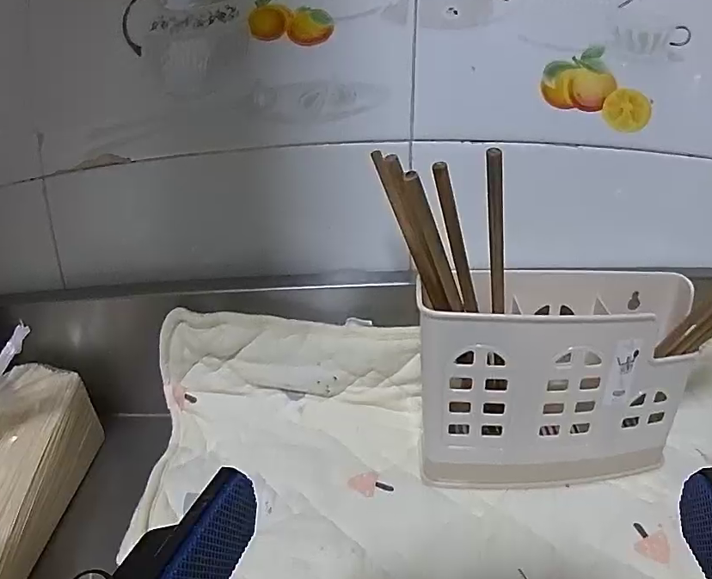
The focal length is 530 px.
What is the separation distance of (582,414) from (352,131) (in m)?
0.267

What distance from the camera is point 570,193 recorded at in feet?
1.340

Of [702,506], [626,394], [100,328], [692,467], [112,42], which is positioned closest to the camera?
[702,506]

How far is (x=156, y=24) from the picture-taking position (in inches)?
14.31

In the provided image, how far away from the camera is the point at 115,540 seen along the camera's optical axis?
0.335 meters

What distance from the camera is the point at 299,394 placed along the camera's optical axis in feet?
1.412

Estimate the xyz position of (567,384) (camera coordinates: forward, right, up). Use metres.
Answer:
(0.312, 0.133, -0.060)

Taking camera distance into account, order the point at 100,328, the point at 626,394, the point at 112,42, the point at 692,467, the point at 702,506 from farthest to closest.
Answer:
the point at 100,328 > the point at 112,42 > the point at 692,467 > the point at 626,394 > the point at 702,506

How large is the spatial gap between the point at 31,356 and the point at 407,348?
37.3 centimetres

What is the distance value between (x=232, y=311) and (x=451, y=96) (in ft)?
0.789

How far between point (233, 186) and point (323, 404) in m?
0.191

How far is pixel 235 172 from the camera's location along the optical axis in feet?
1.355

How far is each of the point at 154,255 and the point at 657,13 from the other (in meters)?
0.470

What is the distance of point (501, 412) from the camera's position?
1.080ft

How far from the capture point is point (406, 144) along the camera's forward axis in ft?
1.313

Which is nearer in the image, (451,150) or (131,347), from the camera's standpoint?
(451,150)

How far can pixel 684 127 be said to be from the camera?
37.7cm

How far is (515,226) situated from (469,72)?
13.3 centimetres

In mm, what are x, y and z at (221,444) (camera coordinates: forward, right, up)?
(400, -110, -119)

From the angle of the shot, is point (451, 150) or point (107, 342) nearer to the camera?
point (451, 150)

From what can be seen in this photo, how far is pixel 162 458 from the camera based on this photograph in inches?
14.93

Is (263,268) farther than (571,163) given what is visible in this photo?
Yes

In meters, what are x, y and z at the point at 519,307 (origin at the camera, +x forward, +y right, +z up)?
(0.359, 0.115, -0.012)
